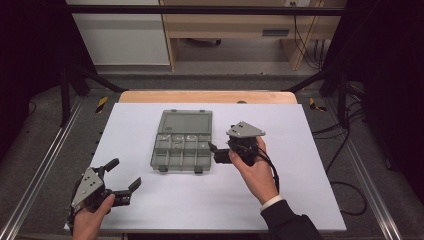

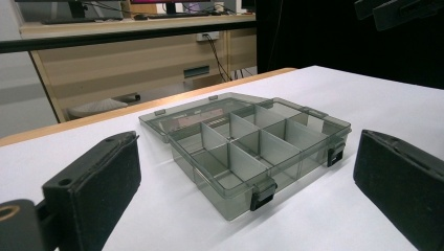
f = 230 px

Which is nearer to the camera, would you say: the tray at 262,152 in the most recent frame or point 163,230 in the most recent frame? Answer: Point 163,230 in the most recent frame, it seems.
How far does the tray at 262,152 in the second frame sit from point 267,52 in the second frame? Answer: About 136.5 centimeters, straight-line.
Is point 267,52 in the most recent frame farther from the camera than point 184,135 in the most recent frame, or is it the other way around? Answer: It would be point 267,52 in the most recent frame.
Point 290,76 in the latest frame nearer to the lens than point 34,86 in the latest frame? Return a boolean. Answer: True
